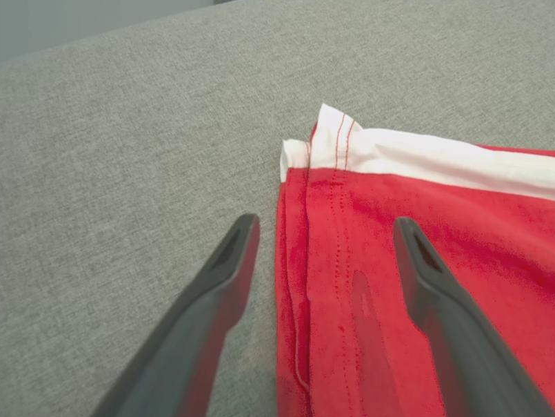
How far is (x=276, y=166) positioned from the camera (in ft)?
0.57

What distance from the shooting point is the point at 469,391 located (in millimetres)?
59

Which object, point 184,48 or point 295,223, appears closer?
point 295,223

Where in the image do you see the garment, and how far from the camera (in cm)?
[494,248], 14.5 cm

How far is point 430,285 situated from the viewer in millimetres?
77

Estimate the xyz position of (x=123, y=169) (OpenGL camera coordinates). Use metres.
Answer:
(-0.073, 0.019, -0.169)

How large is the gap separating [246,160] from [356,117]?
0.07 metres

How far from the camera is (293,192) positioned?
6.25 inches

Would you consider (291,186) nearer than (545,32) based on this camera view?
Yes

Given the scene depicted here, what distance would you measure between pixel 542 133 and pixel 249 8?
0.704ft

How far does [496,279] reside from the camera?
5.67 inches

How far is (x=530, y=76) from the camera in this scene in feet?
0.71

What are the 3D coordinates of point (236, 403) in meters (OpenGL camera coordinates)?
(-0.015, -0.073, -0.126)

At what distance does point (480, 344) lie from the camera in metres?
0.06

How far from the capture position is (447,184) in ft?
0.53

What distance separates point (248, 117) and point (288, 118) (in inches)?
0.86

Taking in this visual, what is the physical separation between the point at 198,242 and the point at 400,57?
6.99 inches

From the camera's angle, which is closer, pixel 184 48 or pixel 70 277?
pixel 70 277
